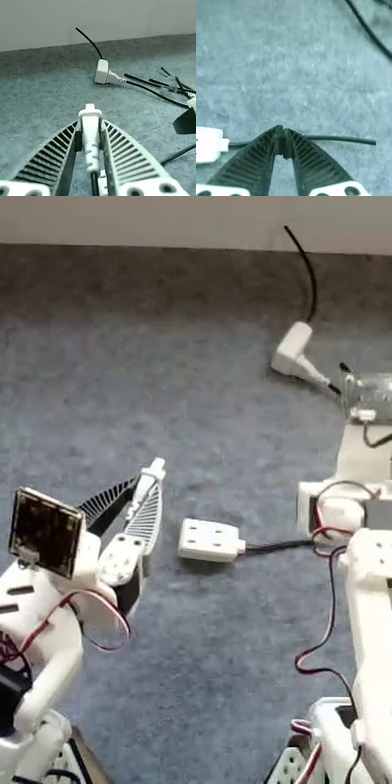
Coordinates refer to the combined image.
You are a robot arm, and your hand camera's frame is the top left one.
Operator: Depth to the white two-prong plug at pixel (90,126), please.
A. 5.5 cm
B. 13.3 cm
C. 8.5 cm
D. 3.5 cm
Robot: B.
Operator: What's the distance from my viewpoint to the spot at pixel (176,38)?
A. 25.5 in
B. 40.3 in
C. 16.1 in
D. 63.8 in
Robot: A.
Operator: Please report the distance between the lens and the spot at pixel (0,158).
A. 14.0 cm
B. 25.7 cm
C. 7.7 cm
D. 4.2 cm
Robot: B.
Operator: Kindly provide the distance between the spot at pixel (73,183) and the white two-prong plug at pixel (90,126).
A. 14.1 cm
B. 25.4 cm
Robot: A.
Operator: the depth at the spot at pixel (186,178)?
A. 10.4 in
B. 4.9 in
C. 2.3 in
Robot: A.
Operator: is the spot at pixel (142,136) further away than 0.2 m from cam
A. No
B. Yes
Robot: B.
